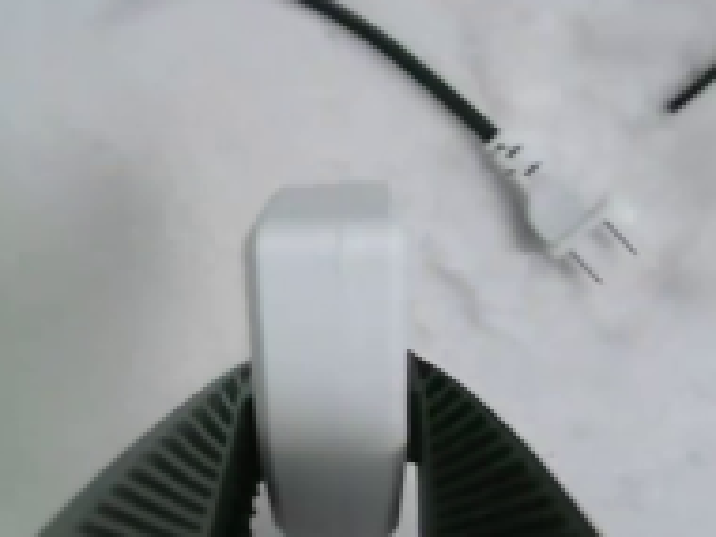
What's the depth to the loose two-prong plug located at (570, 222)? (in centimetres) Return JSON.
{"estimate_cm": 20.9}

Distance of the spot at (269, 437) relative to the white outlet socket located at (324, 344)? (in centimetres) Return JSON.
{"estimate_cm": 1.8}

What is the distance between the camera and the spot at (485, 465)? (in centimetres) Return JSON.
{"estimate_cm": 10.0}

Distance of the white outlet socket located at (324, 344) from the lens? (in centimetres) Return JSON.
{"estimate_cm": 10.3}

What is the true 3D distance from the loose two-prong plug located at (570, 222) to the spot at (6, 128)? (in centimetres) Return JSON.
{"estimate_cm": 17.2}

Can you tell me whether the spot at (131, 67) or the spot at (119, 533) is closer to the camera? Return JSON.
{"estimate": "spot at (119, 533)"}

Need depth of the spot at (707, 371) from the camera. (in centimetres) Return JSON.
{"estimate_cm": 22.3}

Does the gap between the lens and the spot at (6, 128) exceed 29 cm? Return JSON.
{"estimate": false}

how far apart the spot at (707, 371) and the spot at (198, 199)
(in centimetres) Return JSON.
{"estimate_cm": 16.8}

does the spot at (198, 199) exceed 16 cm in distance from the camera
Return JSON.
{"estimate": true}

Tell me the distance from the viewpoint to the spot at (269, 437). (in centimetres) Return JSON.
{"estimate_cm": 10.8}

